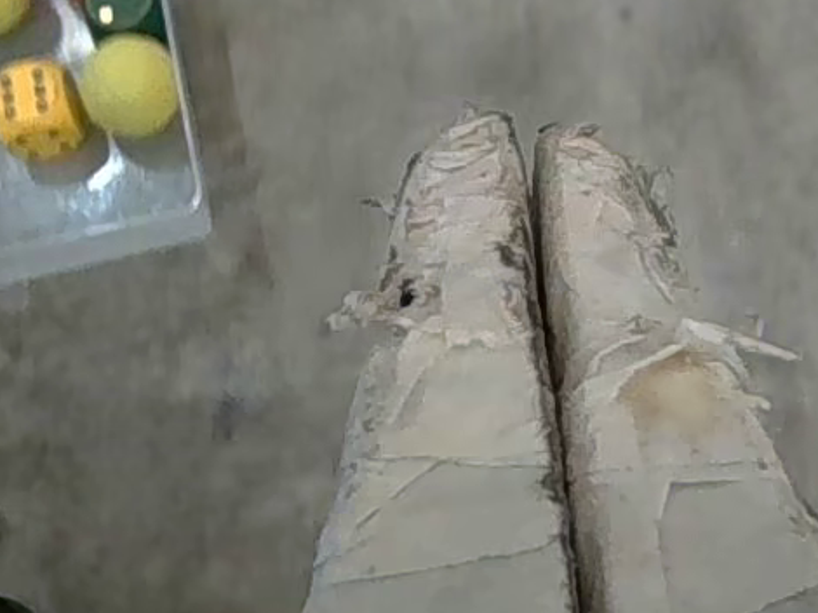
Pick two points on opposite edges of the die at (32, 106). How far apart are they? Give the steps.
Physical size ~ 6.5 cm
Endpoints: (17, 61), (51, 158)
Size in the image = sqrt((51 - 17)**2 + (158 - 61)**2) = 103 px
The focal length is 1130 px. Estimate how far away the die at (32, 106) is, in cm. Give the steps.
Distance from the camera = focal length * physical size / size in the image = 1130 * 6.5 / 103 = 71.3 cm
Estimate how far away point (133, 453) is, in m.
0.698
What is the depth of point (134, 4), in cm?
73.8
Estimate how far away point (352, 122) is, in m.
0.761
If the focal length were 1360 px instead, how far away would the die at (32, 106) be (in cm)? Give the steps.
Distance from the camera = focal length * physical size / size in the image = 1360 * 6.5 / 103 = 85.8 cm
